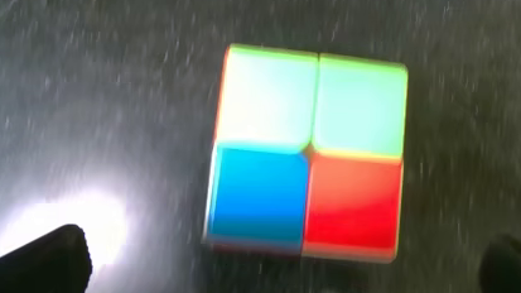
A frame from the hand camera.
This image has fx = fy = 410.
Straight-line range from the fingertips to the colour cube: 0.016 m.
